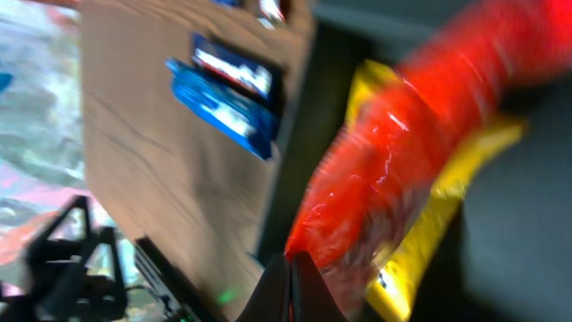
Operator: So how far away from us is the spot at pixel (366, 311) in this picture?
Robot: roughly 22.1 centimetres
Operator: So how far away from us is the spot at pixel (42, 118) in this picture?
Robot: roughly 92.1 centimetres
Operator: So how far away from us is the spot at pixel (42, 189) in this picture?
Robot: roughly 99.8 centimetres
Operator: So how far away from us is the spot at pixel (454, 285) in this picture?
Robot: roughly 21.5 centimetres
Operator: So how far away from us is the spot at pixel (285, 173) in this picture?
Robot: roughly 20.6 centimetres
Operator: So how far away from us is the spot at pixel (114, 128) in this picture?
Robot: roughly 62.6 centimetres
